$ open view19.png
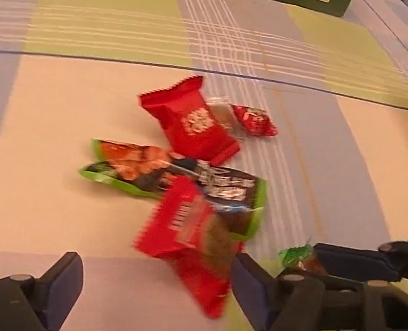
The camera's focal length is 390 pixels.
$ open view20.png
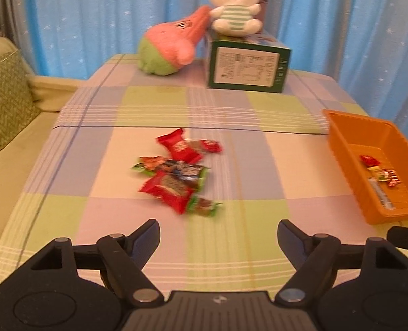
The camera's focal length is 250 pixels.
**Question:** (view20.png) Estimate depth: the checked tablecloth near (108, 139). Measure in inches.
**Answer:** Around 17.1 inches

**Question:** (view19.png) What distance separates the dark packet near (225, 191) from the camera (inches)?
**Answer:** Around 9.4 inches

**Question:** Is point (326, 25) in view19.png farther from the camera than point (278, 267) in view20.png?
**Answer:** Yep

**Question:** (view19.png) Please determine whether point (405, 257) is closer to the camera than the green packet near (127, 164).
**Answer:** Yep

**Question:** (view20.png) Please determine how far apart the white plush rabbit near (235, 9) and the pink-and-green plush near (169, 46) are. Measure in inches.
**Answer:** Around 7.4 inches

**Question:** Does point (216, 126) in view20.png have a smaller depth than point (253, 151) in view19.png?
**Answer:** Nope

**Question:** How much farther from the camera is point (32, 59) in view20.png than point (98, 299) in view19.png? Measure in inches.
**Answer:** 34.7 inches

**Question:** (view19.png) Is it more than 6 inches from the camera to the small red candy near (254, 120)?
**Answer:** Yep

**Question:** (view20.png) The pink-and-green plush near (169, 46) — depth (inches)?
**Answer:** Around 22.9 inches

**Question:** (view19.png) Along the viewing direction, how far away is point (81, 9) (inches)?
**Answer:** Around 13.5 inches

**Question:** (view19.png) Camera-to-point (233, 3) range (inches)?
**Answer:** Around 16.9 inches

